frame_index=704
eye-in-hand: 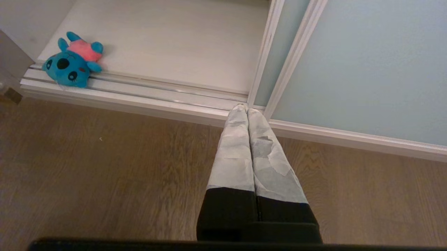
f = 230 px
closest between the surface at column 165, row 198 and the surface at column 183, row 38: surface at column 165, row 198
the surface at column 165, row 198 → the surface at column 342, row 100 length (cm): 60.0
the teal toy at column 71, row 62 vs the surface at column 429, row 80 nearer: surface at column 429, row 80
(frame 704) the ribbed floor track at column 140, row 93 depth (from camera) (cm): 78.3
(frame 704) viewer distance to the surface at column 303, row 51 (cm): 46.0
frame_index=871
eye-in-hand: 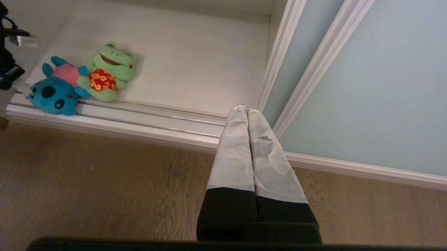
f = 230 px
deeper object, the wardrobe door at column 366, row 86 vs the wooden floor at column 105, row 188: wooden floor
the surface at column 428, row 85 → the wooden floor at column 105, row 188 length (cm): 83.7
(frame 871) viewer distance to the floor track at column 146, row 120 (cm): 74.0
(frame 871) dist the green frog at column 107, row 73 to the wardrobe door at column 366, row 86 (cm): 70.5
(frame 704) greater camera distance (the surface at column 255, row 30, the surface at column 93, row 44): surface at column 255, row 30
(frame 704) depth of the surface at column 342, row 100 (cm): 59.4
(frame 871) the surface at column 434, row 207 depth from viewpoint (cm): 76.8
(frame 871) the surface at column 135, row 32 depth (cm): 86.8
